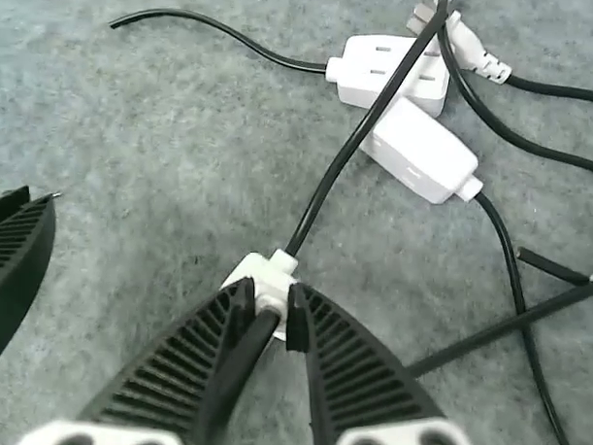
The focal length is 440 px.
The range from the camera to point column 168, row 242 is 9 in.
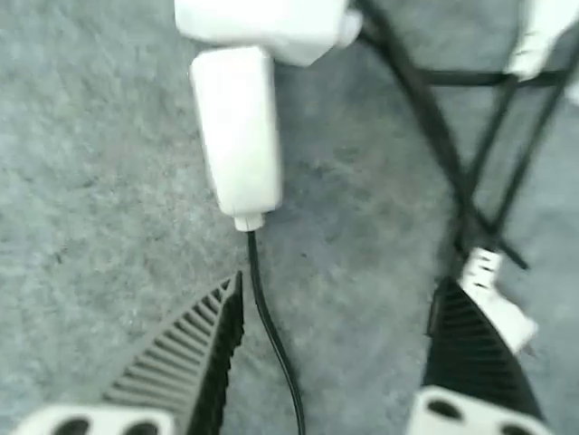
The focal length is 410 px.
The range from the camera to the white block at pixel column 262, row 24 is 5 in.
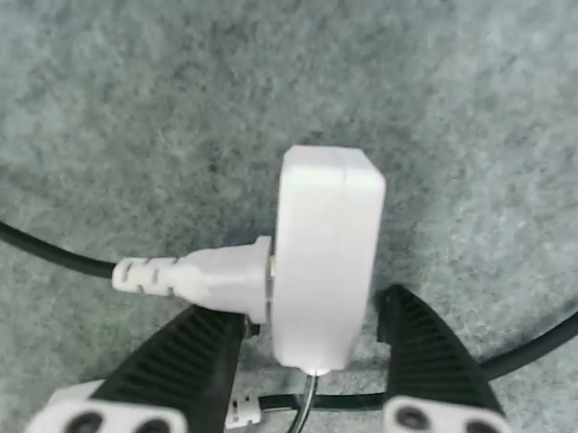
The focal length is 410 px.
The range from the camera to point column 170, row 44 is 5 in.
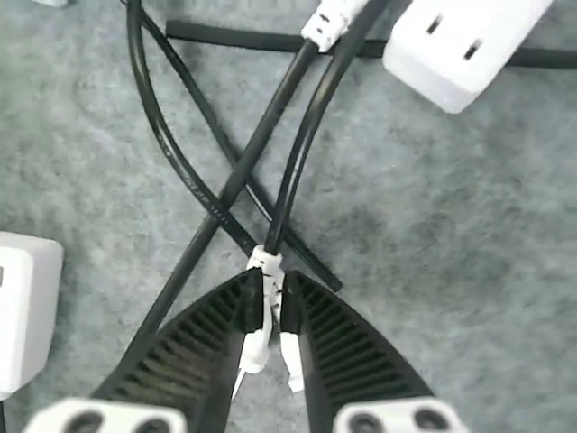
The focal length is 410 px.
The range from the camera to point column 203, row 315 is 4 in.
